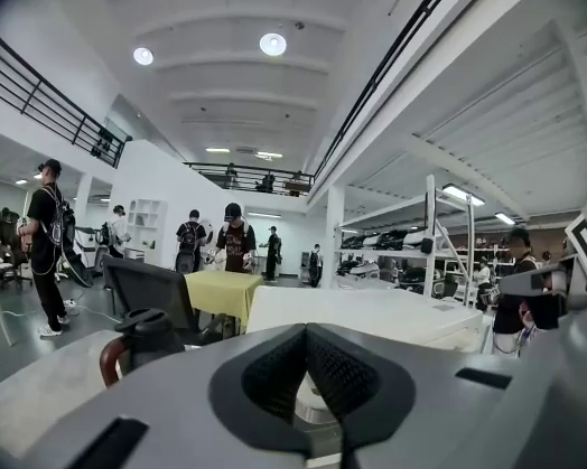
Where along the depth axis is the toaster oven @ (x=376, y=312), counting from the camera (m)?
0.25 m.
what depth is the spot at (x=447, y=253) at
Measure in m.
1.03 m.
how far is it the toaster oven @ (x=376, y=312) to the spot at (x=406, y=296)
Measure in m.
0.18 m.
